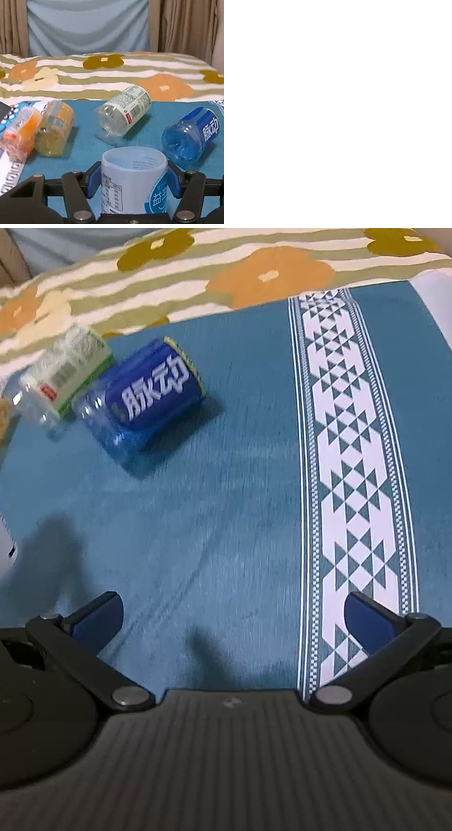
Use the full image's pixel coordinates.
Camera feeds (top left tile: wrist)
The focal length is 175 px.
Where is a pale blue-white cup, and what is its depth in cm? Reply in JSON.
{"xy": [134, 178], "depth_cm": 11.2}
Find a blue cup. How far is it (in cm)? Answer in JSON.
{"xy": [191, 136], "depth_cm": 22.1}
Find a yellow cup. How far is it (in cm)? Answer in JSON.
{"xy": [56, 131], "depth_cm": 24.2}
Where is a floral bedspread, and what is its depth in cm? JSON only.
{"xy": [91, 73], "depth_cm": 93.6}
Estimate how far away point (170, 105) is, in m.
0.389
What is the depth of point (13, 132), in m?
0.224
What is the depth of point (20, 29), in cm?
112.0
